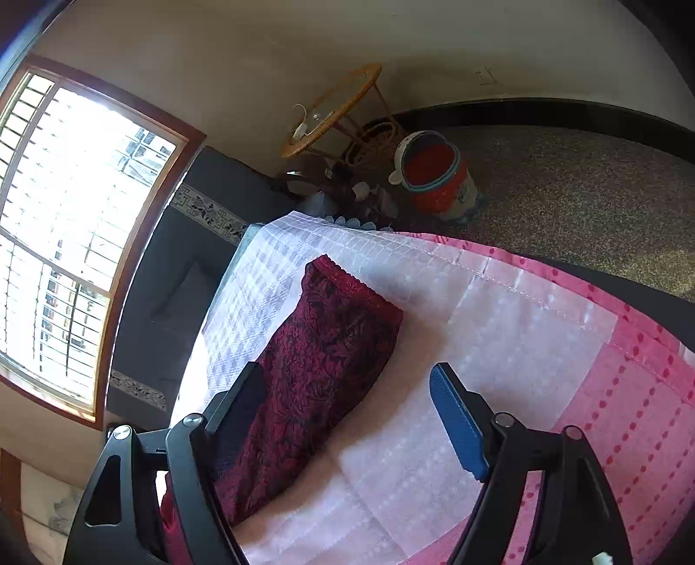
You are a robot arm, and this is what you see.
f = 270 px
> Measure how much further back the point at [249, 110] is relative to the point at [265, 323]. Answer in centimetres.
71.1 cm
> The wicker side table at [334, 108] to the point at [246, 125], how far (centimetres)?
55.2 cm
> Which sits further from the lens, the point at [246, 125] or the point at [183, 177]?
the point at [246, 125]
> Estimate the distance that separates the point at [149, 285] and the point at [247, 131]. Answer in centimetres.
85.8 cm
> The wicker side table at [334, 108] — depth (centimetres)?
78.2 cm
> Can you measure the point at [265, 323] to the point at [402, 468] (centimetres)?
23.8 cm
